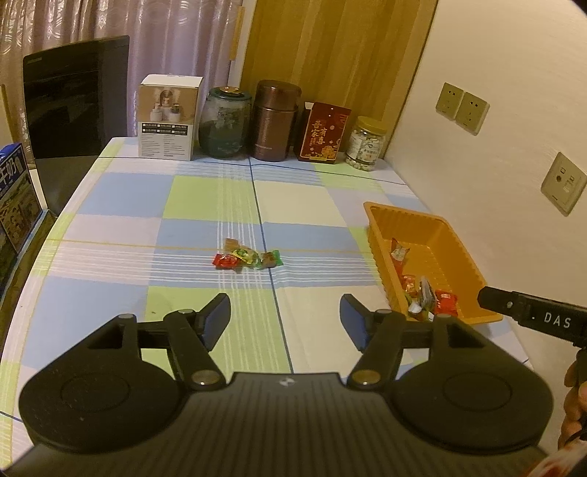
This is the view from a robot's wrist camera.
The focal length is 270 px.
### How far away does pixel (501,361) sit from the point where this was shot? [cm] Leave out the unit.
5.3

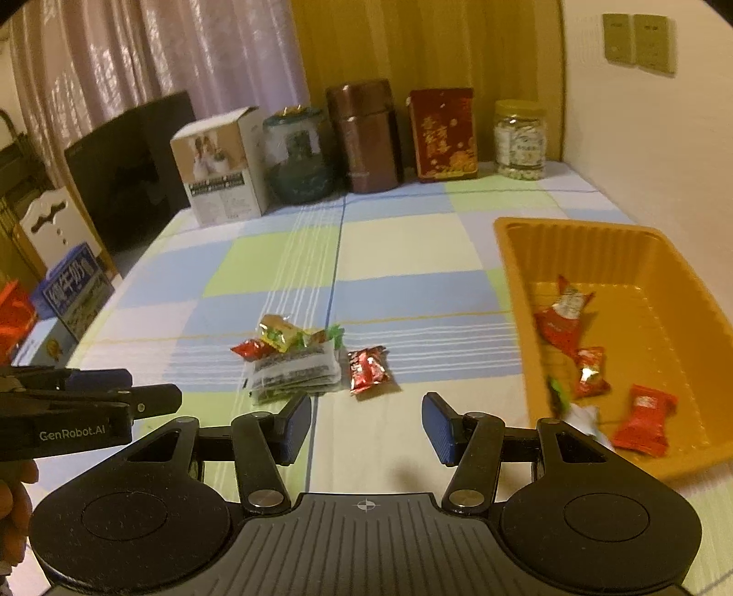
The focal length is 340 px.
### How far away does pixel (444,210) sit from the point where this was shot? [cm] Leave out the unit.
47.7

